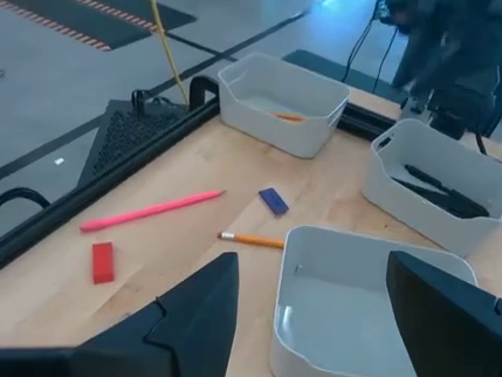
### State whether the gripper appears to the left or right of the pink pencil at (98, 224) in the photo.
right

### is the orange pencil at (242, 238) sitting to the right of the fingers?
no

